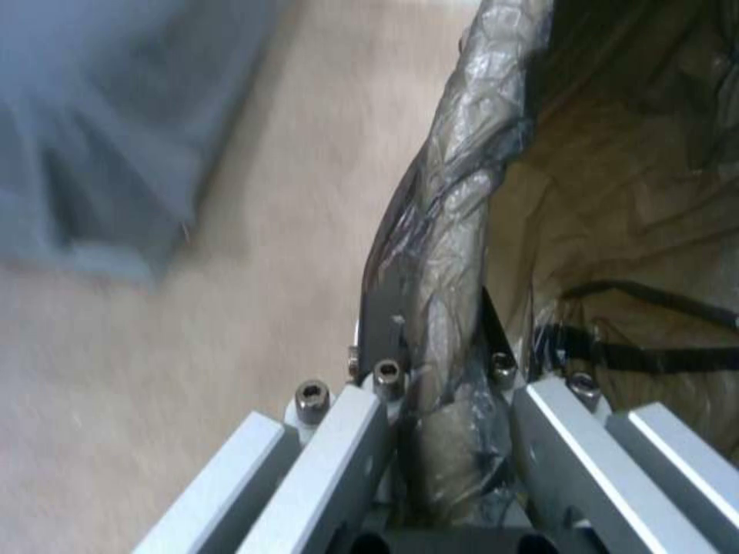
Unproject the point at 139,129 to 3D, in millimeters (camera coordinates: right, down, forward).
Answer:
(-259, -130, 420)

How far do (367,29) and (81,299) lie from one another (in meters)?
0.750

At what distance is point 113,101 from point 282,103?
1.436 ft

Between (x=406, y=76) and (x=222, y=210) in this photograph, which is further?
(x=406, y=76)

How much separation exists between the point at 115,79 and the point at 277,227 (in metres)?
0.287

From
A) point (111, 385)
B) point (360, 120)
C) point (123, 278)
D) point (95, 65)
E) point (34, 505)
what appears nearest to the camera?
point (95, 65)

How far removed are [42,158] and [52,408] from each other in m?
0.276

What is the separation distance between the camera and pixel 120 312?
56.8 centimetres

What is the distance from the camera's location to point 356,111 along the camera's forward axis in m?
0.786

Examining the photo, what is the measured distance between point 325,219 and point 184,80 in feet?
0.845

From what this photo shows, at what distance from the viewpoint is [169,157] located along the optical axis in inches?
18.04

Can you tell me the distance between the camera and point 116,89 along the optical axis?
39.6cm

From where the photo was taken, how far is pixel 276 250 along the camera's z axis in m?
0.623

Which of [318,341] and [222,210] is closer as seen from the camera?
[318,341]

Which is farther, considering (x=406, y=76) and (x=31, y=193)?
(x=406, y=76)

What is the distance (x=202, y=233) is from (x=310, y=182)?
198 millimetres

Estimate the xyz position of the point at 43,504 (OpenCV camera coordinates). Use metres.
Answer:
(-0.386, 0.194, 0.446)

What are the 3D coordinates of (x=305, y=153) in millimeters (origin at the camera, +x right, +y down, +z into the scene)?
(-126, -189, 728)

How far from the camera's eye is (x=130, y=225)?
456mm

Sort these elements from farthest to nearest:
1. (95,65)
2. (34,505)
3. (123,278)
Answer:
(123,278) > (34,505) > (95,65)

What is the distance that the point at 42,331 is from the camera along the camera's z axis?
55.3cm

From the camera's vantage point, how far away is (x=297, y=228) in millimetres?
643

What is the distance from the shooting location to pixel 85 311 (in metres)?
0.569
